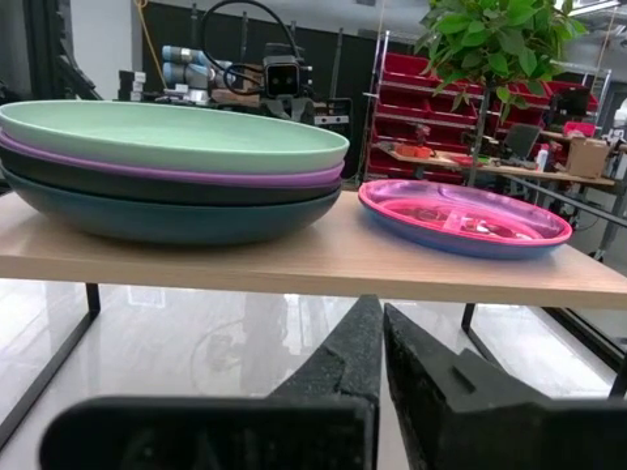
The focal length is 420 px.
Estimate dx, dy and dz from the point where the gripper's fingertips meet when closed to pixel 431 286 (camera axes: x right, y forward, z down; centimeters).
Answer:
(4.5, 10.8, 0.7)

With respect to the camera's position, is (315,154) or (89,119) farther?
(89,119)

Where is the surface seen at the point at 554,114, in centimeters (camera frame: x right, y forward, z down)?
(209.0, 356.1, -104.7)

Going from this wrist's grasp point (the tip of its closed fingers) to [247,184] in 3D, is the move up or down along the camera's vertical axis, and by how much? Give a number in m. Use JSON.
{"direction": "up", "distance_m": 0.042}

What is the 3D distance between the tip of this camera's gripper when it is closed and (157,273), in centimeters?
12.8

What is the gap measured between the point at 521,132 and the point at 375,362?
3.798 metres

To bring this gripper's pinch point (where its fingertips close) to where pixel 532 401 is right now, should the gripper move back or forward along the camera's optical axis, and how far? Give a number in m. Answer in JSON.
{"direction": "back", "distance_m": 0.071}

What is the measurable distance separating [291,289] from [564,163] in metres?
3.550

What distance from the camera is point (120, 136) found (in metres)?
0.297

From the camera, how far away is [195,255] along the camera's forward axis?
0.700 feet

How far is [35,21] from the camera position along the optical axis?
60.9 centimetres

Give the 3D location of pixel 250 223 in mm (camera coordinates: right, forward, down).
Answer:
(-30, 202, -5)

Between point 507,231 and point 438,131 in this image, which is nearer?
point 507,231

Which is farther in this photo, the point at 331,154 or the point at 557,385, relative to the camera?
the point at 557,385

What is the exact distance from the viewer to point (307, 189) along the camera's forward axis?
0.701 ft

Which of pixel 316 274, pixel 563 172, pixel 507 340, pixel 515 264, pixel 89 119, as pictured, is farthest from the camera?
pixel 563 172

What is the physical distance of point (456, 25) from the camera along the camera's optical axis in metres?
0.534

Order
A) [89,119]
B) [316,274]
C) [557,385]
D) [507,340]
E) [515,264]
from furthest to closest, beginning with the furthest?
[507,340] → [557,385] → [89,119] → [515,264] → [316,274]

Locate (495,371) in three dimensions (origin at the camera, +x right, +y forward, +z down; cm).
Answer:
(2.8, 6.4, 2.1)

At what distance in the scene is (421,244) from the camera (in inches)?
10.31

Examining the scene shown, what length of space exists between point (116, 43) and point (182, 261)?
3.611 meters

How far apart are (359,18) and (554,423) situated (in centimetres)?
417.5

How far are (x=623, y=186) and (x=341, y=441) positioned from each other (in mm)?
3796

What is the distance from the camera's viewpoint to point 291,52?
58.0cm

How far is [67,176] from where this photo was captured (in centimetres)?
18.5

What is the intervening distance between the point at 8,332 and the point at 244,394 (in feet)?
0.700

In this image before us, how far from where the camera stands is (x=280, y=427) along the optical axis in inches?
1.42
